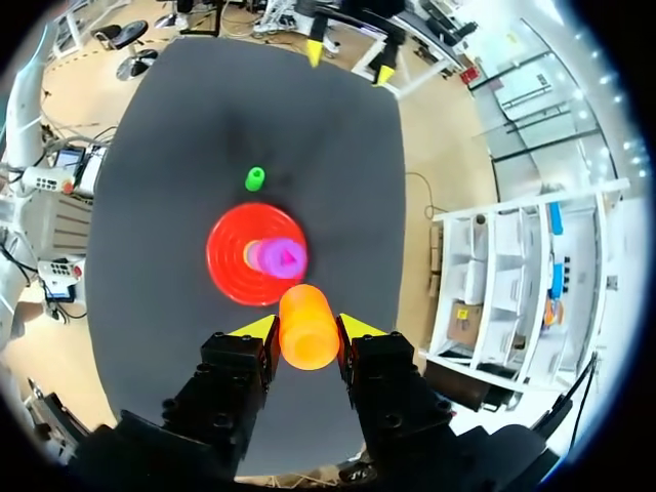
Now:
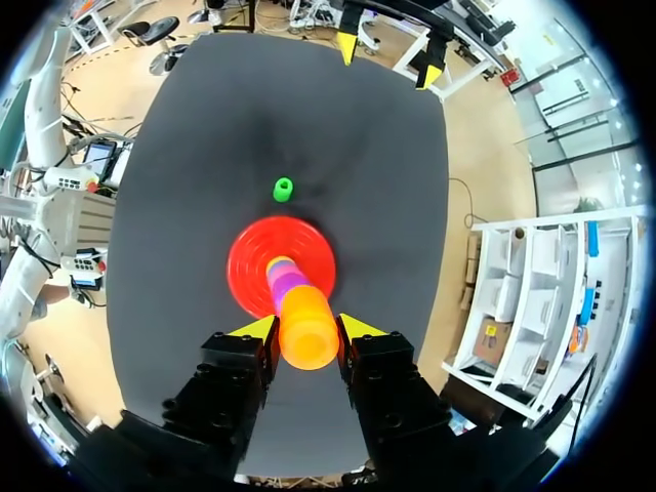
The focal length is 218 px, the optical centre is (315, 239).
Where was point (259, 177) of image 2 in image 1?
[232, 169]
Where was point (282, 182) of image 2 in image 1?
[255, 171]
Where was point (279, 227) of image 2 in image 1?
[253, 213]
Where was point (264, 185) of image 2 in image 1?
[237, 175]
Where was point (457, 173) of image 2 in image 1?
[415, 167]
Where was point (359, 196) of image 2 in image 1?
[323, 184]
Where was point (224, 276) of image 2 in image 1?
[203, 264]
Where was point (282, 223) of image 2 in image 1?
[255, 210]
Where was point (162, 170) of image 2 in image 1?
[140, 167]
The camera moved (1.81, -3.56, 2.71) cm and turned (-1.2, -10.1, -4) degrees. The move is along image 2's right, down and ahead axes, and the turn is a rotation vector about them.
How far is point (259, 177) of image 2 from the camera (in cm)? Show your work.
Match in image 1: (232, 169)
Lens distortion: too large to triangulate
Depth by eye ≈ 34.0 cm
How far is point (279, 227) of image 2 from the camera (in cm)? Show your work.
Match in image 1: (253, 213)
Lens distortion: small
Corrected for the turn = (253, 213) rotated by (1.2, 10.1, 4) degrees = (295, 206)
Shift in y = 206 - 227 = -21 px
Pixels from centre = 206 - 239 = -33 px
Depth = (focal length · move down - pixels from centre · move ahead) / shift = (218 · (-3.56) - (-33) · 2.71) / (-21) = (-776.08 - (-89.43)) / (-21) = -686.65 / (-21) = 32.7 cm
